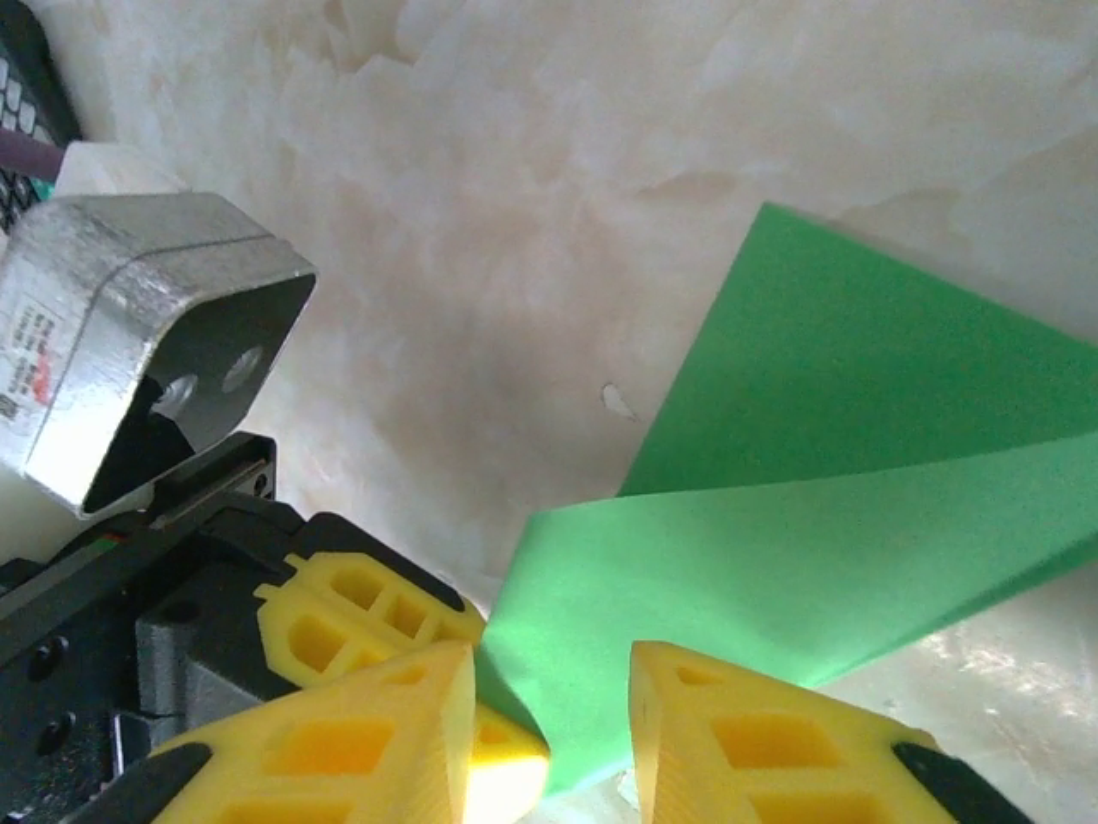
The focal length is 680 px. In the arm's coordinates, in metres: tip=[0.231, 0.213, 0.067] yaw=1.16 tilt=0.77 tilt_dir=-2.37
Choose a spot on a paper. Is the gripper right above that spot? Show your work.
Paper: pixel (824, 514)
Where the gripper would land: (689, 590)
Offset right in the image ≈ 0.018 m
Offset up in the image ≈ 0.014 m
Image right, in the arm's axes = (cos(yaw), sin(yaw)) = (cos(1.16), sin(1.16)) = (0.399, 0.917)
Image up, in the arm's axes = (-sin(yaw), cos(yaw)) = (-0.917, 0.399)
Move = offset right × image right + offset up × image up = 0.018 × (0.399, 0.917) + 0.014 × (-0.917, 0.399) = (-0.006, 0.022) m
Goal = tip + move = (0.231, 0.213) + (-0.006, 0.022) = (0.225, 0.235) m
Length of the move = √((-0.006)² + 0.022²) = 0.023 m
Lined up (within 0.02 m)? 0.023 ≥ 0.02, so no
